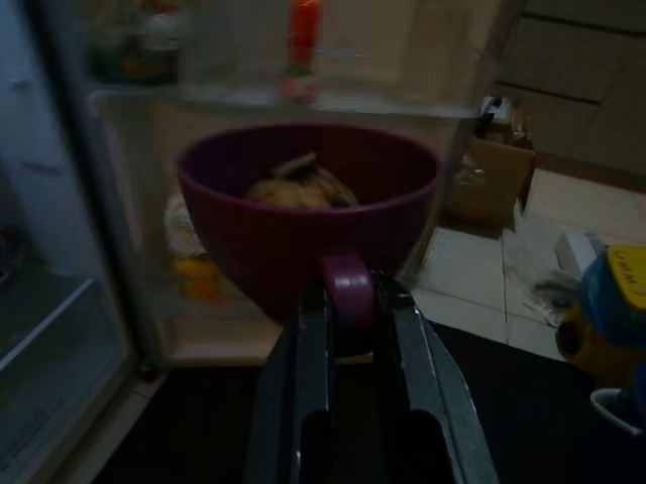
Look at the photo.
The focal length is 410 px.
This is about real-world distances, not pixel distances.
distance the spot at (503, 126) to the spot at (113, 429): 126.0 cm
the spot at (566, 271) or the spot at (226, 136) nearer camera: the spot at (226, 136)
measured distance the spot at (63, 175) to the spot at (42, 52): 16.6 cm
nearer item, the spot at (42, 52) vs the spot at (189, 48): the spot at (189, 48)
distance the spot at (226, 136) to the spot at (189, 48): 23.8 cm
the spot at (503, 126) range from camera: 124.2 cm
closer one (the spot at (63, 175), the spot at (113, 429)): the spot at (63, 175)
